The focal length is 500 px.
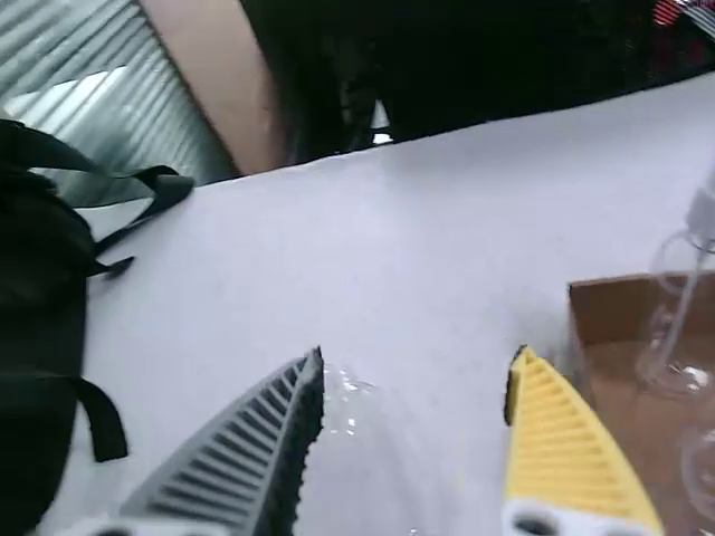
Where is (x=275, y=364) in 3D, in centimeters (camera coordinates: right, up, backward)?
(-5.9, -6.7, -36.1)

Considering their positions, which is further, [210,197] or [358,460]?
[210,197]

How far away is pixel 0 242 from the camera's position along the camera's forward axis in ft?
1.433

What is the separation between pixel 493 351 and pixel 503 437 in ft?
0.189

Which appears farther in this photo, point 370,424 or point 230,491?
point 370,424

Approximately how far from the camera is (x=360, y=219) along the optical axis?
1.482 ft

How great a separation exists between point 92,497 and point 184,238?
0.840 ft

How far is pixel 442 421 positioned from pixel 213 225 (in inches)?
12.56

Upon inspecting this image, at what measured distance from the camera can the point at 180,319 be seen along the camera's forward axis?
423mm

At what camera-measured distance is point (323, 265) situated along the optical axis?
422 millimetres

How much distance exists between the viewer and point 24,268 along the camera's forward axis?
0.445 m

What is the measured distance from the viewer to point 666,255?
0.340 meters

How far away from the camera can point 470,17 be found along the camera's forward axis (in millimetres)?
522

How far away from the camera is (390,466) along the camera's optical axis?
0.287 metres

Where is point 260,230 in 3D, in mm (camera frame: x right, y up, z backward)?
(-92, 38, -480)

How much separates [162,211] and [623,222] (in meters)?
0.452

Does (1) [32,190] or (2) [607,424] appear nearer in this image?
(2) [607,424]

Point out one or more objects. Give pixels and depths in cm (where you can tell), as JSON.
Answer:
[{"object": "black bag", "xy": [46, 325], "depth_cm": 43.8}, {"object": "clear topless bottle", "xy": [349, 403]}]
